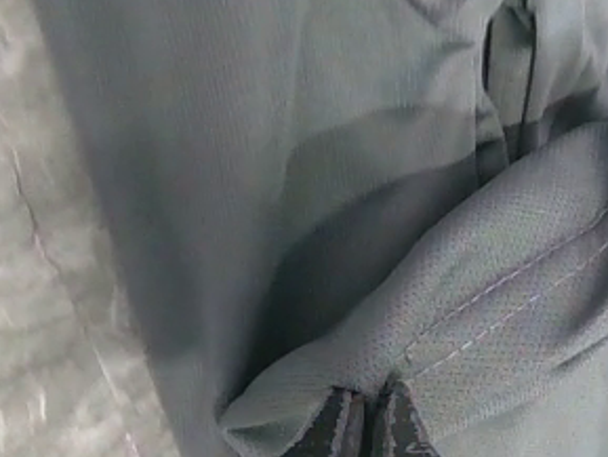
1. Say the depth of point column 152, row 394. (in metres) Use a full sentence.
From the viewpoint of this photo, point column 152, row 394 is 0.185 metres away.
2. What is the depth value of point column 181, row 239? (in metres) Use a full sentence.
Along the camera's viewing axis, point column 181, row 239 is 0.179 metres out.
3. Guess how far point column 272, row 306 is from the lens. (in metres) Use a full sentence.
Looking through the camera, point column 272, row 306 is about 0.192 metres away.
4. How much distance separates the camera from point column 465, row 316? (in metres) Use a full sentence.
Seen from the camera, point column 465, row 316 lies at a depth of 0.153 metres.
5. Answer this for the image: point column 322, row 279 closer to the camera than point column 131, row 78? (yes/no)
No.
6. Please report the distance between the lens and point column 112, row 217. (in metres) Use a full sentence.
Point column 112, row 217 lies at roughly 0.172 metres from the camera.
